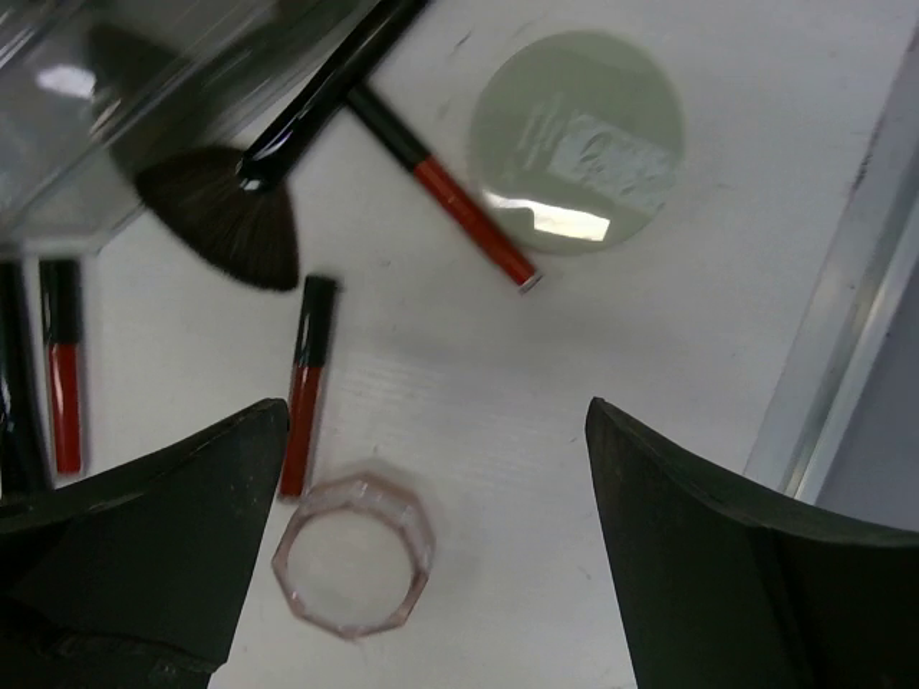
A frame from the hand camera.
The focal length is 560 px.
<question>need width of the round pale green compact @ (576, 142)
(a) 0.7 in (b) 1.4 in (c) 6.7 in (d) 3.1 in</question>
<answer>d</answer>
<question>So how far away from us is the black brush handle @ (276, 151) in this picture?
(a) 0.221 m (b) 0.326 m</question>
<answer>a</answer>
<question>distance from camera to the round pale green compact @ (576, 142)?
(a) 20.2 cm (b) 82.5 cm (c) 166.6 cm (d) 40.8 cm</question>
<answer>a</answer>
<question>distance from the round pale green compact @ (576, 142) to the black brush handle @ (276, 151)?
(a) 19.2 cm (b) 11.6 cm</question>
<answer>b</answer>
